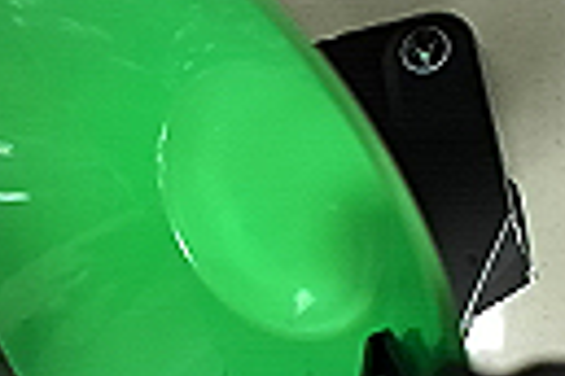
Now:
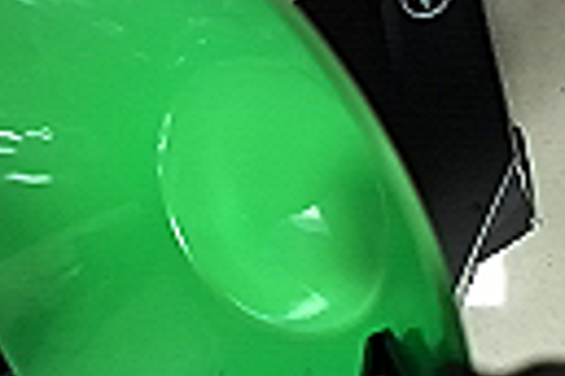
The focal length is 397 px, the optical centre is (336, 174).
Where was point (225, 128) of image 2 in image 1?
[228, 194]
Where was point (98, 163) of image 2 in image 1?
[100, 223]
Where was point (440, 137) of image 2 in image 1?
[437, 189]
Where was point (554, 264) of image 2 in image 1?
[551, 316]
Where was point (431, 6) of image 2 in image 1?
[430, 63]
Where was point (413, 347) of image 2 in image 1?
on the gripper
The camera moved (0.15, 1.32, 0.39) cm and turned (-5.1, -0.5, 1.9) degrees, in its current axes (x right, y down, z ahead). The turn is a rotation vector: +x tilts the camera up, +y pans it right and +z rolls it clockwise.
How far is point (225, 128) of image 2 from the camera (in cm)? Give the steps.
Match in image 1: (228, 194)
Lens distortion: small
Without the rotation = (228, 194) rotated by (5.1, 0.5, -1.9) degrees = (232, 162)
Disparity in y = 162 - 128 = 34 px
Pixels from centre = 162 - 174 = -12 px
Depth = (focal length * move down - pixels from centre * move ahead) / disparity = (397 * 1.32 - (-12) * 0.39) / 34 = (524.04 - (-4.68)) / 34 = 528.72 / 34 = 15.6 cm
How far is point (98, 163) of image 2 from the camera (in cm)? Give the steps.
Match in image 1: (100, 223)
Lens distortion: small
Without the rotation = (100, 223) rotated by (5.1, 0.5, -1.9) degrees = (108, 195)
Disparity in y = 195 - 163 = 32 px
Pixels from centre = 195 - 174 = 21 px
Depth = (focal length * move down - pixels from centre * move ahead) / disparity = (397 * 1.32 - 21 * 0.39) / 32 = (524.04 - 8.19) / 32 = 515.85 / 32 = 16.1 cm
